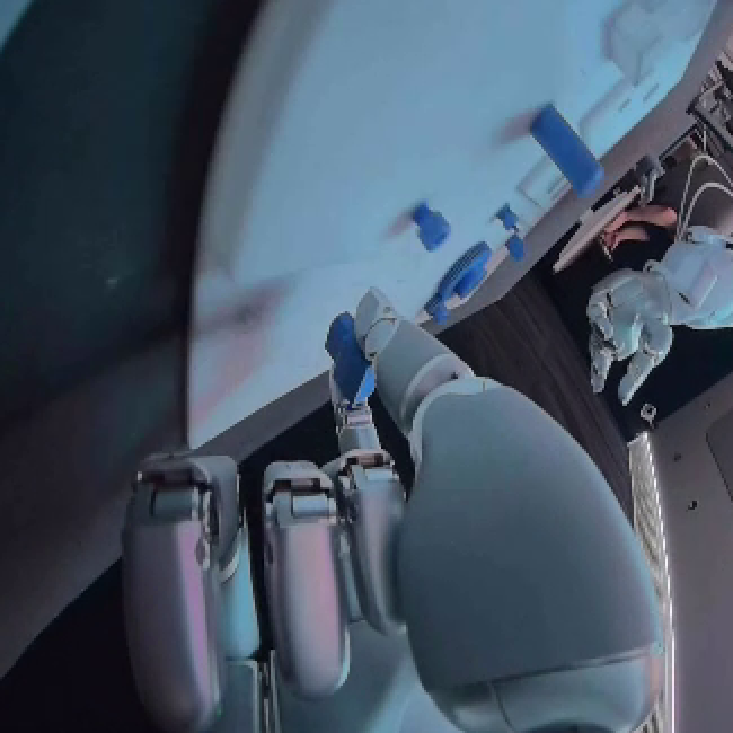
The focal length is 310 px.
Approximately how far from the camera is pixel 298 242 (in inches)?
3.65

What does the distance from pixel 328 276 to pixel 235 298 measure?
0.154 ft

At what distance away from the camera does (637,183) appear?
995 mm

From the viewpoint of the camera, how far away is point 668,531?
1247mm

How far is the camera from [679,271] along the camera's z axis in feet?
0.778

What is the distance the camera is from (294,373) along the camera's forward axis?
0.207m

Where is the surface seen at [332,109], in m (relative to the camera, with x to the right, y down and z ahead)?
(-0.009, -0.047, 0.062)

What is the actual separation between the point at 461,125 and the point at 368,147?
0.039m

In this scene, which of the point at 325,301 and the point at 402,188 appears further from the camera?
the point at 325,301

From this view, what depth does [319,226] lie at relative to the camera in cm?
9.5

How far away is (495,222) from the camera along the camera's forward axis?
0.794 ft

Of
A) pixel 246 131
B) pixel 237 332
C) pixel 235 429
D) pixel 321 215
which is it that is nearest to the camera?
pixel 246 131

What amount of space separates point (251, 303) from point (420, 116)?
8.2 centimetres

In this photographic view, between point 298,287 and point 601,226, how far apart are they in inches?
68.20

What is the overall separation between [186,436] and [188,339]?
7.2 centimetres

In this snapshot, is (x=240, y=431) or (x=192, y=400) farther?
(x=240, y=431)

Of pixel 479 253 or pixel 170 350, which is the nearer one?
pixel 170 350

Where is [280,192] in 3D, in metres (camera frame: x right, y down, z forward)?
(-0.022, -0.035, 0.073)

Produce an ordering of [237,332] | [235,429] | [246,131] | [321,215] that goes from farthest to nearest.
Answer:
[235,429] > [237,332] > [321,215] > [246,131]

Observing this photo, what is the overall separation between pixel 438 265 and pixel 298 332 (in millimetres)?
126

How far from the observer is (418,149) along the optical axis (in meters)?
0.092

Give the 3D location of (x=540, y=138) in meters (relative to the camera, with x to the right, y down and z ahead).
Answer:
(0.074, -0.088, 0.113)

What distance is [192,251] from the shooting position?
0.285 feet
